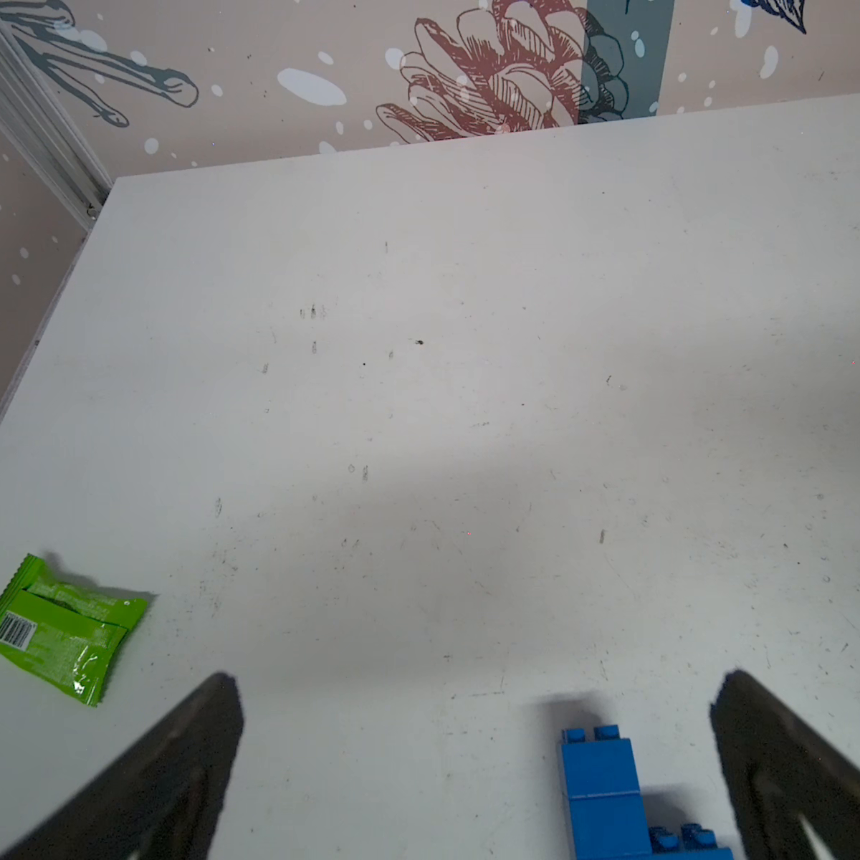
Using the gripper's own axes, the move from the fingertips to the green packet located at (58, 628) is 234 mm left, 133 mm down and 131 mm forward.
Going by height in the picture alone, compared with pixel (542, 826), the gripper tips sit higher.
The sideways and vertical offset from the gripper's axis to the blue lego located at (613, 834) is 58 mm right and 147 mm down.
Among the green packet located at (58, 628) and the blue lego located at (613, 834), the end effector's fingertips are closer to the blue lego.
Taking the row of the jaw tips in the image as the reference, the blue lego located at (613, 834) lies below it.
